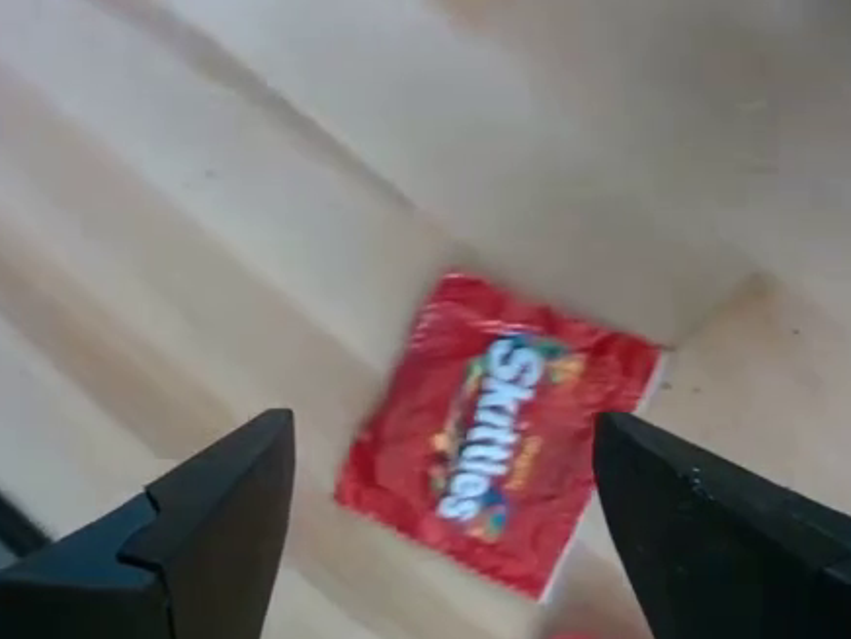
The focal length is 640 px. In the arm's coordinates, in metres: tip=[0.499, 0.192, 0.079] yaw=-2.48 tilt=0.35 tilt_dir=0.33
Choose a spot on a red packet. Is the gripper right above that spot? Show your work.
Red packet: at (500, 430)
Where the gripper would land: (524, 346)
Error right in the picture ≈ -0.005 m
Error up in the picture ≈ -0.025 m
Picture right, in the arm's axes = (cos(yaw), sin(yaw)) = (cos(-2.48), sin(-2.48)) = (-0.789, -0.614)
Picture up, in the arm's axes = (-sin(yaw), cos(yaw)) = (0.614, -0.789)
Move = error right · picture right + error up · picture up = -0.005 · (-0.789, -0.614) + (-0.025) · (0.614, -0.789) = (-0.011, 0.023) m
Goal = tip + move = (0.499, 0.192) + (-0.011, 0.023) = (0.488, 0.215) m
Distance to move = √((-0.011)² + 0.023²) = 0.025 m
Lined up (within 0.02 m)? 0.025 ≥ 0.02, so no
